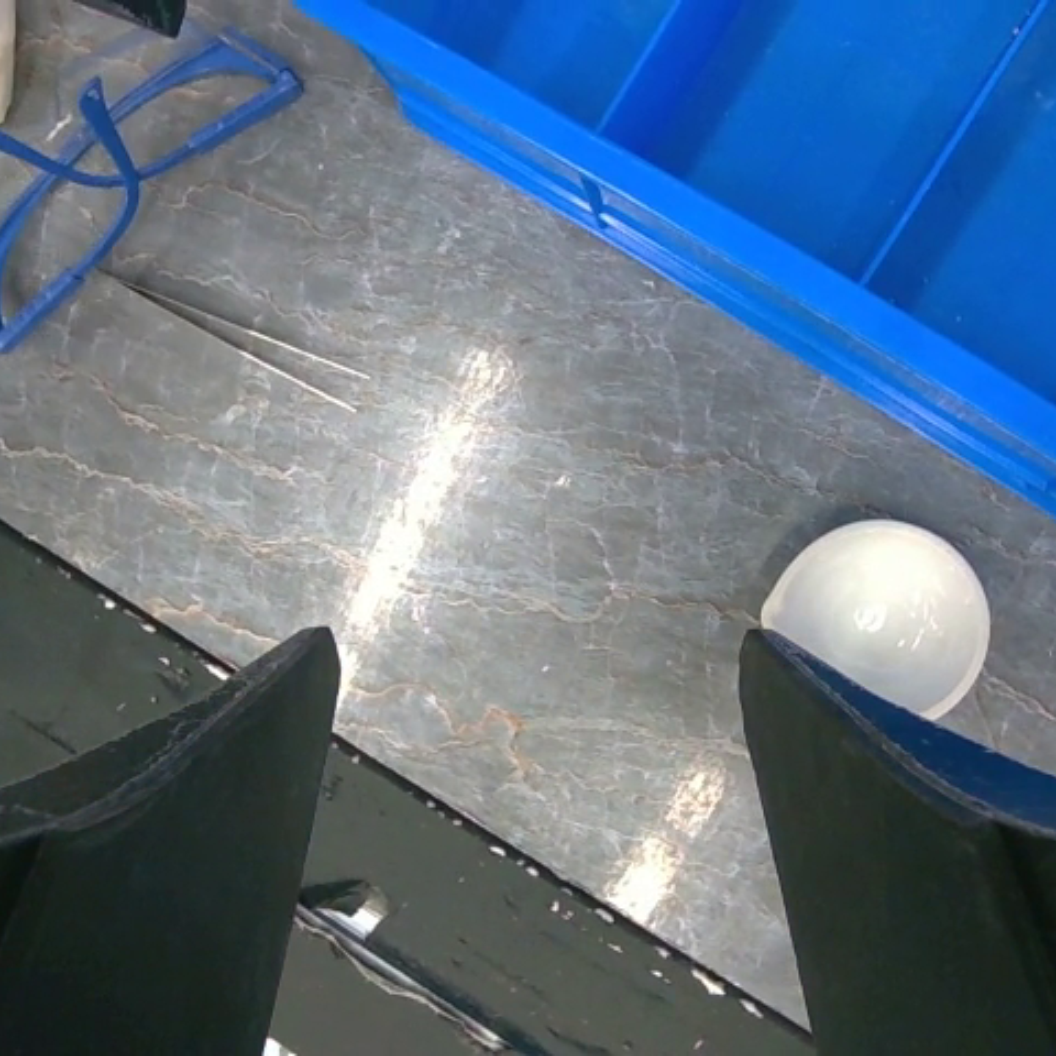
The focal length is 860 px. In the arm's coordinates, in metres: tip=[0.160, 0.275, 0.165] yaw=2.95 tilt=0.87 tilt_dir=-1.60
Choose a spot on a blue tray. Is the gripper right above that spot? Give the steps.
Blue tray: pixel (980, 210)
Going straight down, the gripper lands at: (623, 583)
Gap right in the picture: about 0.114 m
Gap up in the picture: about 0.119 m
Picture right, in the arm's axes = (cos(yaw), sin(yaw)) = (cos(2.95), sin(2.95)) = (-0.982, 0.190)
Picture up, in the arm's axes = (-sin(yaw), cos(yaw)) = (-0.190, -0.982)
Move = gap right * picture right + gap up * picture up = 0.114 * (-0.982, 0.190) + 0.119 * (-0.190, -0.982) = (-0.135, -0.095) m
Goal = tip + move = (0.160, 0.275) + (-0.135, -0.095) = (0.025, 0.180) m
Distance to move = sqrt((-0.135)^2 + (-0.095)^2) = 0.165 m
Lined up (within 0.02 m)? 0.165 >= 0.02, so no
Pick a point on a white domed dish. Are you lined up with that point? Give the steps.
White domed dish: pixel (876, 599)
Going straight down, the gripper lands at: (623, 583)
Gap right in the picture: about 0.081 m
Gap up in the picture: about -0.004 m
Picture right, in the arm's axes = (cos(yaw), sin(yaw)) = (cos(2.95), sin(2.95)) = (-0.982, 0.190)
Picture up, in the arm's axes = (-sin(yaw), cos(yaw)) = (-0.190, -0.982)
Move = gap right * picture right + gap up * picture up = 0.081 * (-0.982, 0.190) + (-0.004) * (-0.190, -0.982) = (-0.079, 0.019) m
Goal = tip + move = (0.160, 0.275) + (-0.079, 0.019) = (0.081, 0.294) m
Distance to move = sqrt((-0.079)^2 + 0.019^2) = 0.081 m
Lined up (within 0.02 m)? 0.081 >= 0.02, so no
